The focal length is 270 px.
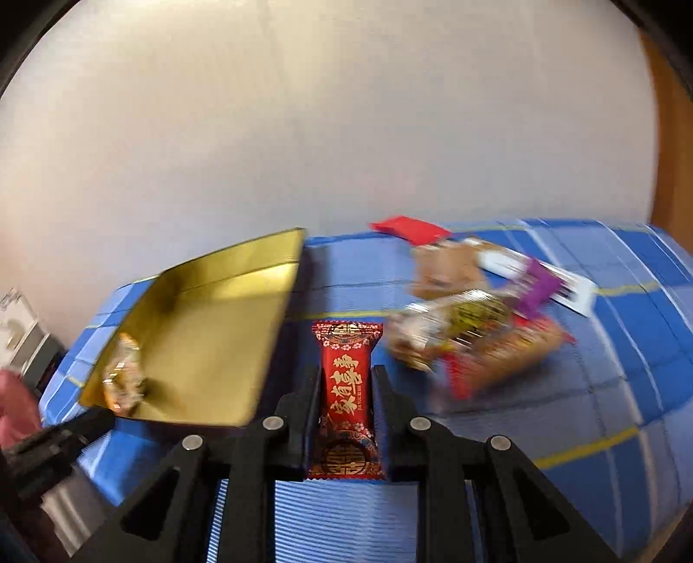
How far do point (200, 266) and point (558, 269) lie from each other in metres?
0.481

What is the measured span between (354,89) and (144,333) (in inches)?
18.77

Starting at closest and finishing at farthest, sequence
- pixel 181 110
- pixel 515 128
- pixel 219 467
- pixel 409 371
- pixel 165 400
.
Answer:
pixel 219 467 < pixel 409 371 < pixel 165 400 < pixel 515 128 < pixel 181 110

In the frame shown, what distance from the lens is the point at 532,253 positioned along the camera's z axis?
26.4cm

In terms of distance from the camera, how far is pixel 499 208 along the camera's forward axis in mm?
371

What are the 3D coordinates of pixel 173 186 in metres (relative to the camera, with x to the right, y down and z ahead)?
(-0.333, -0.228, 0.406)

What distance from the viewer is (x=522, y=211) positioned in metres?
0.365

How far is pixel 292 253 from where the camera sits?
35.5cm

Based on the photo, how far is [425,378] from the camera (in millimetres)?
184

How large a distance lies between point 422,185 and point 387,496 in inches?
15.66

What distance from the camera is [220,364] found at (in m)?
0.247

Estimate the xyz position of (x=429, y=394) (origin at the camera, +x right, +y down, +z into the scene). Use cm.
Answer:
(6.0, 6.4, 17.4)

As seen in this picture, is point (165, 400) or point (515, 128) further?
point (515, 128)

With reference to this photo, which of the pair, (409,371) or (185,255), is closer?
(409,371)

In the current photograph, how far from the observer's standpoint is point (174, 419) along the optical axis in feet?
0.657

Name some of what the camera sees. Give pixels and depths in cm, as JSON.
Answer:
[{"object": "red candy packet", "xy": [347, 390], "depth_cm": 10.6}]

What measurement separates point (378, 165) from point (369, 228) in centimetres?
10.9

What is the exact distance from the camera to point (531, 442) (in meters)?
0.121
